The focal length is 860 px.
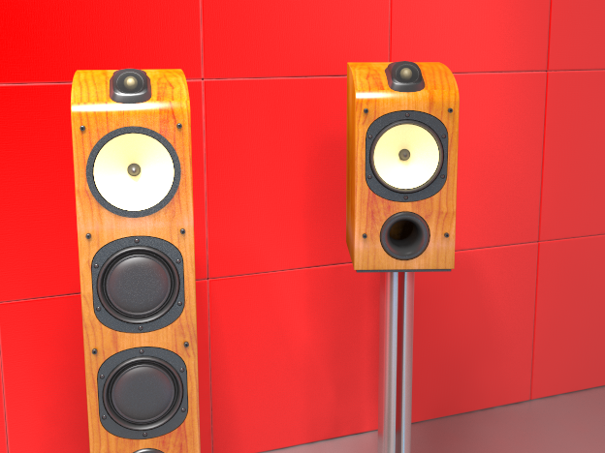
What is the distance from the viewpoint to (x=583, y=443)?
237 cm

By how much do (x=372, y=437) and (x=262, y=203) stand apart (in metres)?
0.75

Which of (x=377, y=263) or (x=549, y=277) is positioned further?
(x=549, y=277)

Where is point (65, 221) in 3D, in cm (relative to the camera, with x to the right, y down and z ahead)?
(-55, -1, 201)

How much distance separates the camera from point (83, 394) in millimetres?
2119

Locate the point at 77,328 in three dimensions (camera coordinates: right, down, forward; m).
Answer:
(-0.54, 0.24, 2.08)

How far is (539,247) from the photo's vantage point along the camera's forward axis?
2529 mm

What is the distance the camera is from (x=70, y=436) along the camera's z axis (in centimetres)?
213

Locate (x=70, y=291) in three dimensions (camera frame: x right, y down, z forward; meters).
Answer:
(-0.55, 0.15, 2.05)

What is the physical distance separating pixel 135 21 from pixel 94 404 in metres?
0.88

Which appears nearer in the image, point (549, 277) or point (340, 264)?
point (340, 264)

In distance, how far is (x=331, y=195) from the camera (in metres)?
2.25

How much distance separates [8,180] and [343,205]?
84cm

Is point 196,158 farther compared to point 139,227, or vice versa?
point 196,158

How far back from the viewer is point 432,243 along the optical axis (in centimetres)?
172

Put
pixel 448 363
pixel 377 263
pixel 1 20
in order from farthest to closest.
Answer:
pixel 448 363 → pixel 1 20 → pixel 377 263

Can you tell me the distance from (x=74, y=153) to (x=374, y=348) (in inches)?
46.5

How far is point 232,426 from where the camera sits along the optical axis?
229 centimetres

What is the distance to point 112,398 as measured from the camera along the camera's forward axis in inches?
63.0

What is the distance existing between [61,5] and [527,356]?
166cm

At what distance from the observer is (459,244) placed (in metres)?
2.42

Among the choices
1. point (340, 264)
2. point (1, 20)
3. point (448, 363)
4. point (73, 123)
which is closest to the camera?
point (73, 123)

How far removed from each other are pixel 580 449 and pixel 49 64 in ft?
5.53
